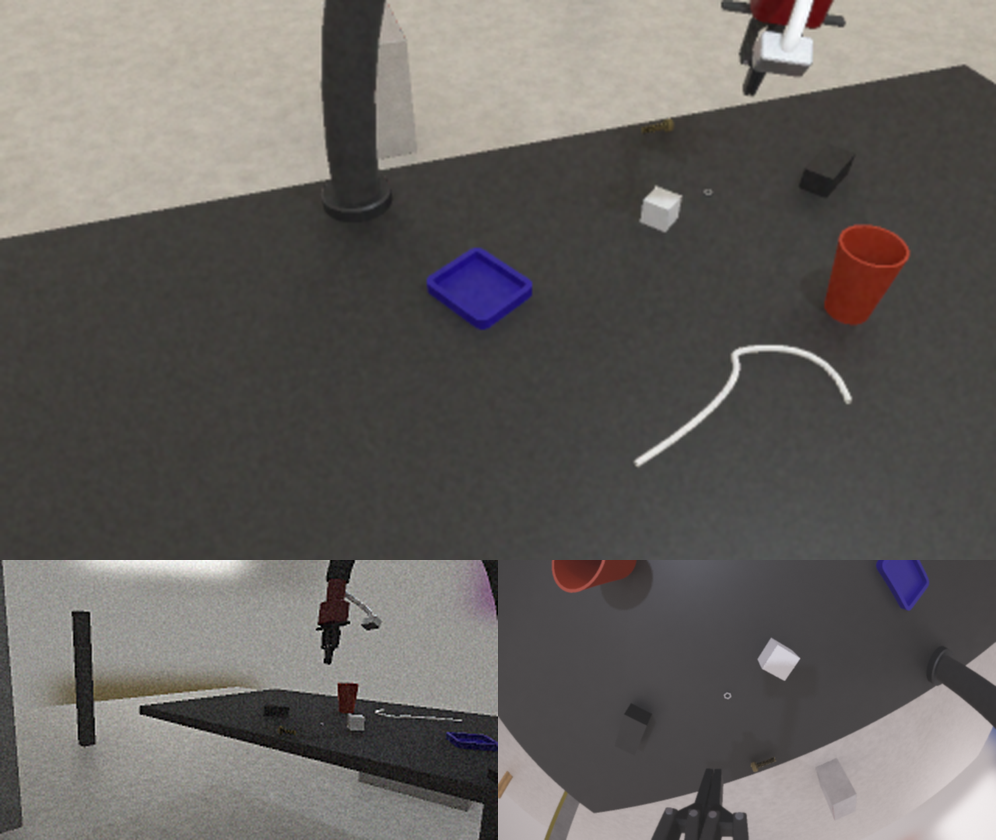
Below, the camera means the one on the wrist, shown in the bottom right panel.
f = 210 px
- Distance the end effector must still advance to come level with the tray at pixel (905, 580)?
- 16.1 centimetres
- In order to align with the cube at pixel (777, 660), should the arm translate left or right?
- right
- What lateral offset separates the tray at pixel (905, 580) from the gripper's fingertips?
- right by 27.7 centimetres
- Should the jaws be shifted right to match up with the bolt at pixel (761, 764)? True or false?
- true
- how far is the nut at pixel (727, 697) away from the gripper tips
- 16.2 centimetres
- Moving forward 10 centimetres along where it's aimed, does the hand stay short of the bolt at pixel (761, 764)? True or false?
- true
